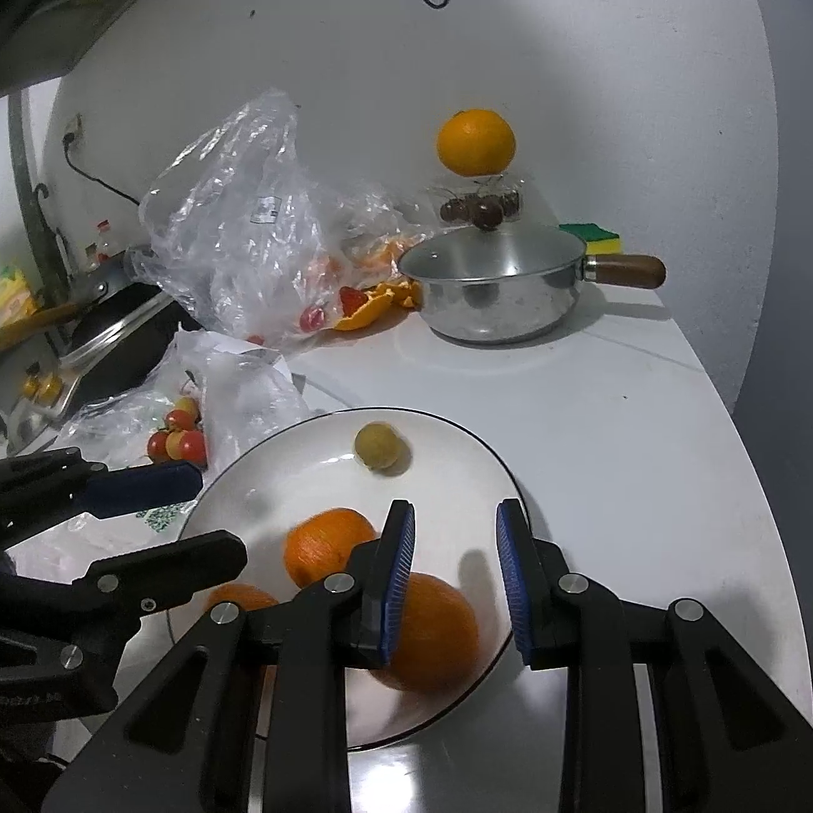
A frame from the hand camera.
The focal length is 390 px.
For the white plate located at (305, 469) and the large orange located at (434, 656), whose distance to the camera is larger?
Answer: The white plate
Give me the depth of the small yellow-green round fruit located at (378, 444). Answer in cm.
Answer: 20 centimetres
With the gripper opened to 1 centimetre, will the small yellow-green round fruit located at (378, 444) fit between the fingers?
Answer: No
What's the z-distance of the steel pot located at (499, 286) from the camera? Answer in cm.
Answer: 27 centimetres
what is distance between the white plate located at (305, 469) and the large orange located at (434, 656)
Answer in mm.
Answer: 144 millimetres
